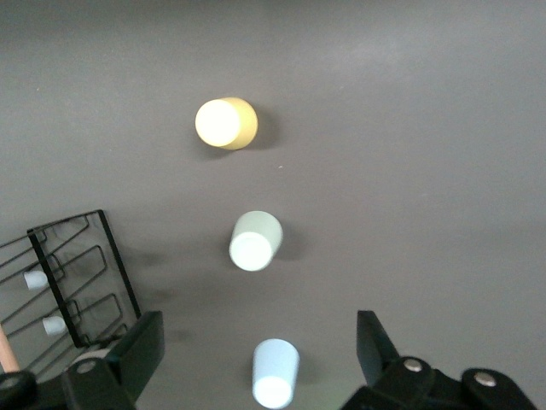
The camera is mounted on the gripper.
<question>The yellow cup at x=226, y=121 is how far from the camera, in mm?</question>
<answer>Around 405 millimetres.</answer>
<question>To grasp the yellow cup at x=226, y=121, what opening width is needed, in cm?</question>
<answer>Around 6.3 centimetres.</answer>
